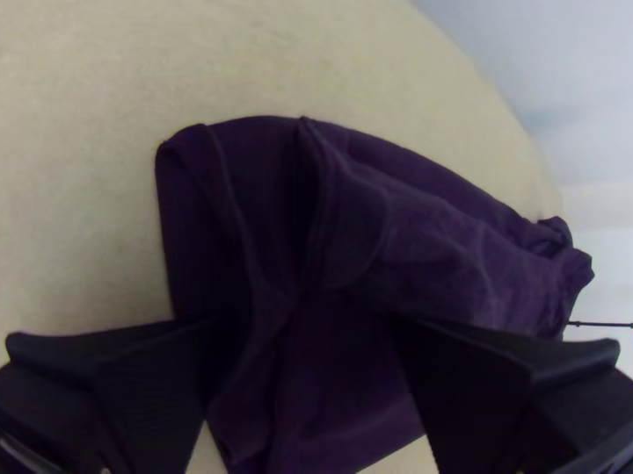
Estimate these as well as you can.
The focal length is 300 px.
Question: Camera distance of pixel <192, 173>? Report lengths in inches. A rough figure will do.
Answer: 4 inches

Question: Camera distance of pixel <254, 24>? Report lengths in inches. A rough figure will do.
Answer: 5 inches

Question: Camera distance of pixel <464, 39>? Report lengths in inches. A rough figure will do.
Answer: 15 inches

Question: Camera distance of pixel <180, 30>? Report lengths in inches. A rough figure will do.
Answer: 4 inches

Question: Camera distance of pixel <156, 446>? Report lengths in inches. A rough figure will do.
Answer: 2 inches

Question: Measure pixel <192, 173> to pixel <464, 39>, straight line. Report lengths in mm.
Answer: 498 millimetres

